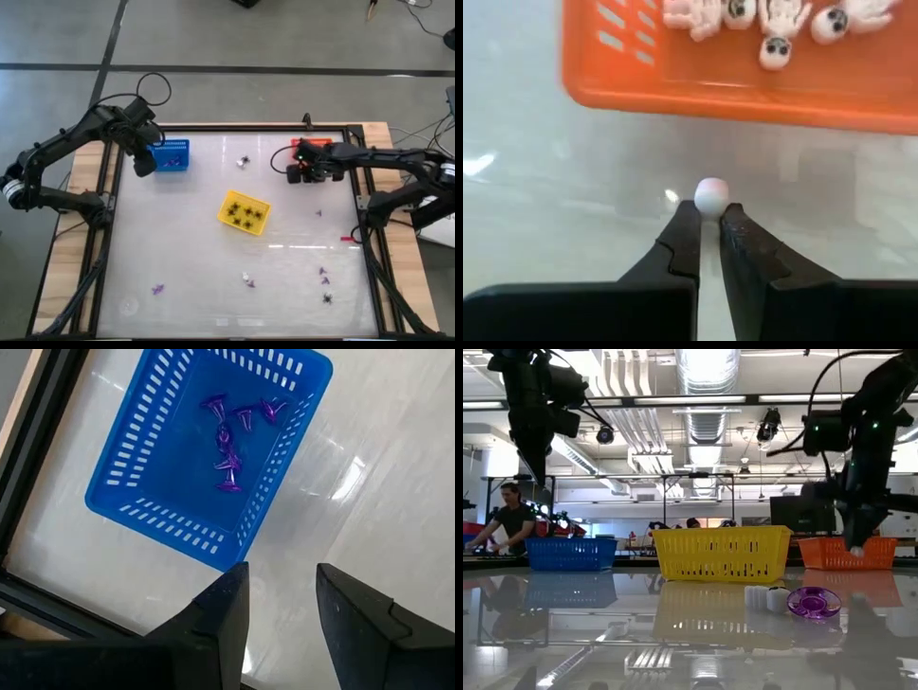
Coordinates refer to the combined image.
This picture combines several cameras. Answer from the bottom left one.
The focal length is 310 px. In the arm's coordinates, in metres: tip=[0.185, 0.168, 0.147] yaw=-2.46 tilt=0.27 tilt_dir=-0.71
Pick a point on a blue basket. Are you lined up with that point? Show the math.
Blue basket: pixel (210, 444)
Going straight down, the gripper lands at: (277, 531)
Offset right in the picture ≈ -0.054 m
Offset up in the picture ≈ 0.071 m
Picture right, in the arm's axes = (cos(yaw), sin(yaw)) = (cos(-2.46), sin(-2.46)) = (-0.777, -0.630)
Picture up, in the arm's axes = (-sin(yaw), cos(yaw)) = (0.630, -0.777)
Move = offset right × picture right + offset up × picture up = -0.054 × (-0.777, -0.630) + 0.071 × (0.630, -0.777) = (0.087, -0.021) m
Target = tip + move = (0.185, 0.168) + (0.087, -0.021) = (0.272, 0.147) m
Length of the move = √(0.087² + (-0.021)²) = 0.089 m
Lined up (within 0.02 m)? 0.089 ≥ 0.02, so no
